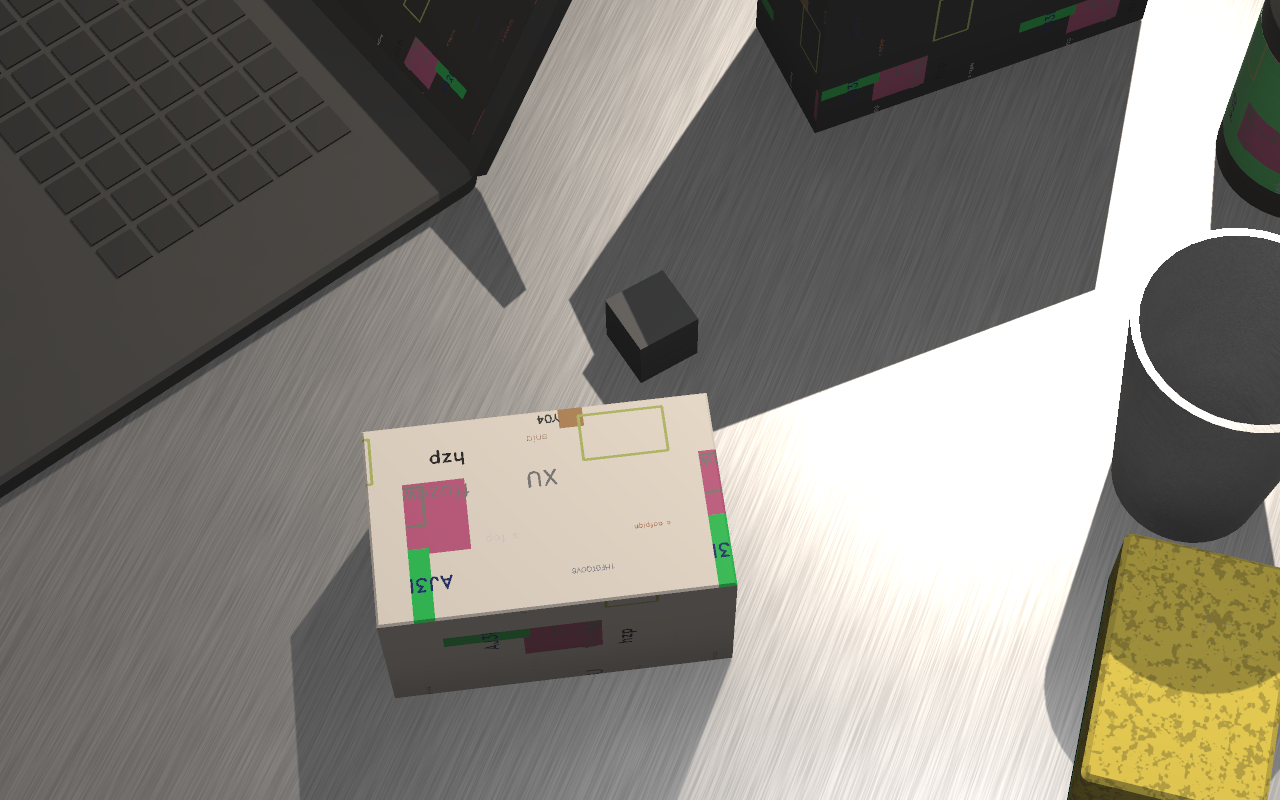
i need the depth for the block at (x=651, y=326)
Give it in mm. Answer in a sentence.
It's about 889 millimeters away.
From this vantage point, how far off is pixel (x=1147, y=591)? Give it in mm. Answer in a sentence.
It's 823 millimeters away.
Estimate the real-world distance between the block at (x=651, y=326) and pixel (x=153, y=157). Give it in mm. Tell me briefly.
Straight line: 218 millimeters.
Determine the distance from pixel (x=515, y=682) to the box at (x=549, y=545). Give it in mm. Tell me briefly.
Around 69 millimeters.
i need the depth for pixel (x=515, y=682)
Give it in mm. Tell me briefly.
Approximately 845 millimeters.
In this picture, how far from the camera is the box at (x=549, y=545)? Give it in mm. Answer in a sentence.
The depth is 802 millimeters.
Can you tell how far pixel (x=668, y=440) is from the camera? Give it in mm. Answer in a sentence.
I'd estimate 821 millimeters.
